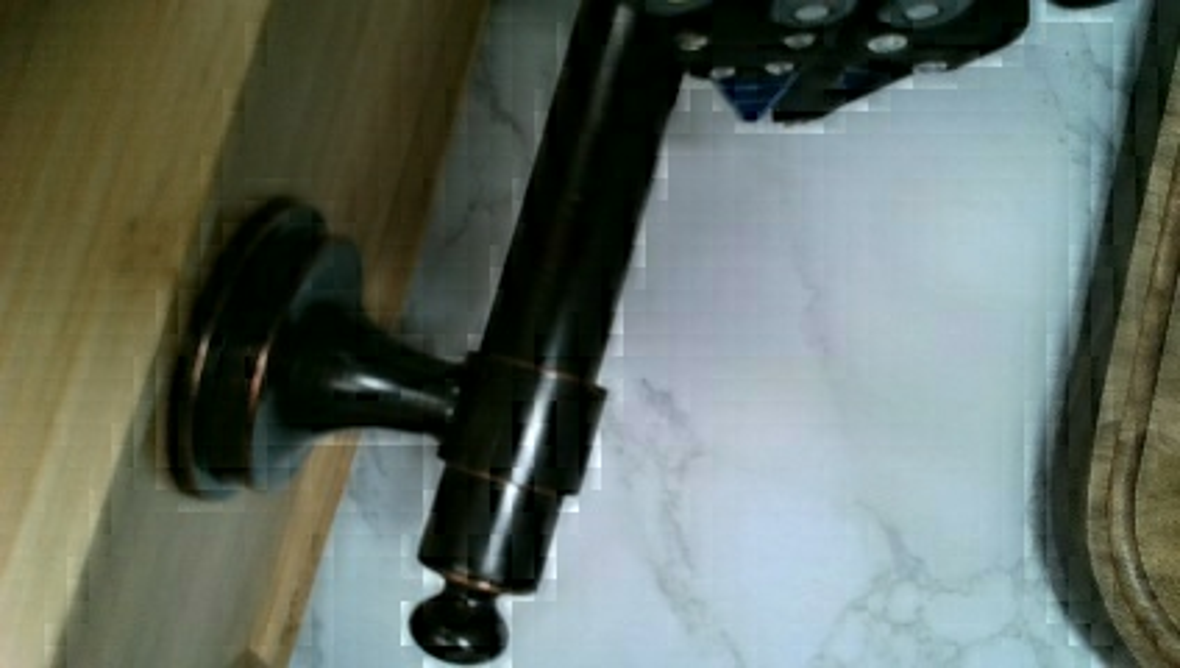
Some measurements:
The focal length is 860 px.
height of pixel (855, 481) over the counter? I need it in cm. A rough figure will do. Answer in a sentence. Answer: It's 0 cm up.
